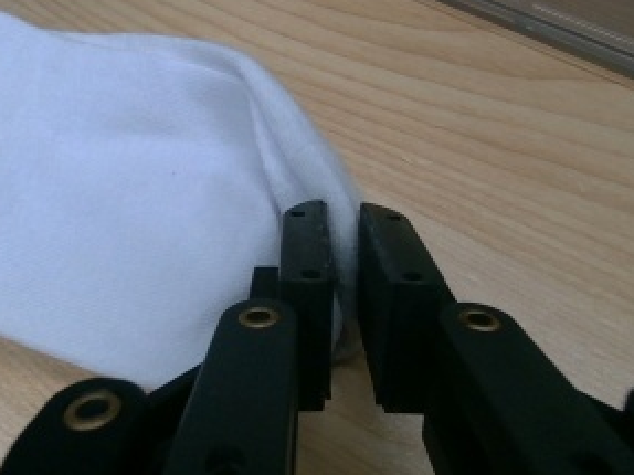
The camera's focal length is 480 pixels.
<question>Locate the smooth fabric with one point. If something is missing from the image, reply 'NOT_FOUND'.</question>
<answer>(56, 184)</answer>
<question>Of the spot at pixel (177, 398) and the spot at pixel (38, 341), which is a longer way from the camera?</question>
<answer>spot at pixel (38, 341)</answer>
<question>What's the distance between the spot at pixel (45, 175) and the spot at pixel (89, 164), in centimetres? Leave out the unit.</question>
<answer>1.1</answer>
